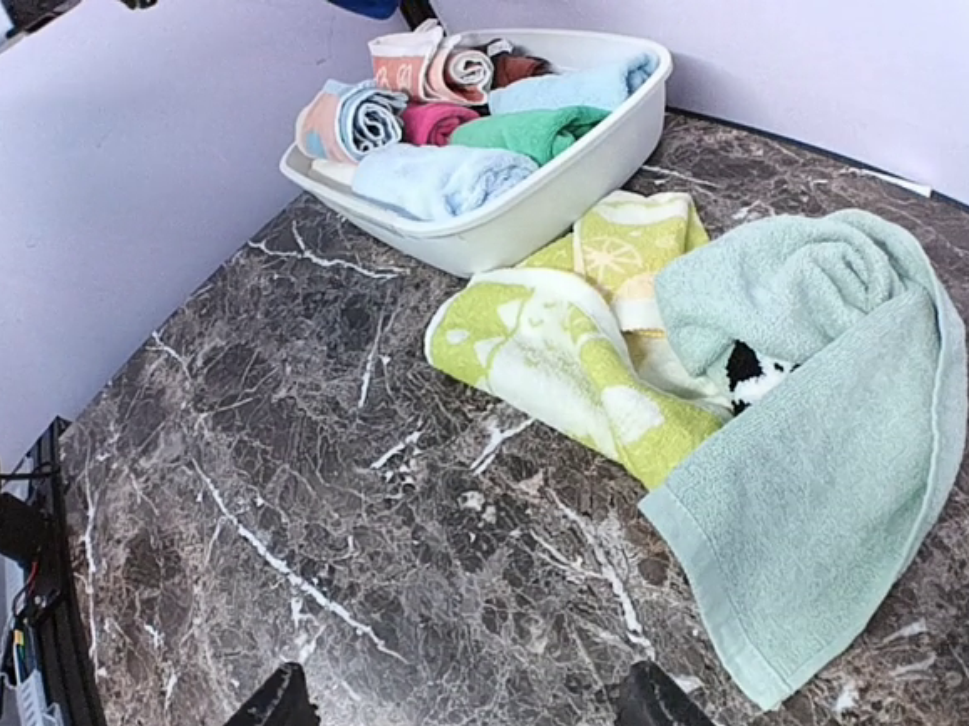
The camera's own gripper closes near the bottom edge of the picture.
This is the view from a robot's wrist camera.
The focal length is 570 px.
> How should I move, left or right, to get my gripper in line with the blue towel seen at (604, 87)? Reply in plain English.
For the blue towel seen at (604, 87), it's right.
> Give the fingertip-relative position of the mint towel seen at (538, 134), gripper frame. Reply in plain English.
I'd say 4.8 centimeters right, 9.7 centimeters up and 34.2 centimeters forward.
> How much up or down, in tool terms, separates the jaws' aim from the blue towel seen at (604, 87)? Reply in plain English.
You need 13.7 centimeters up.
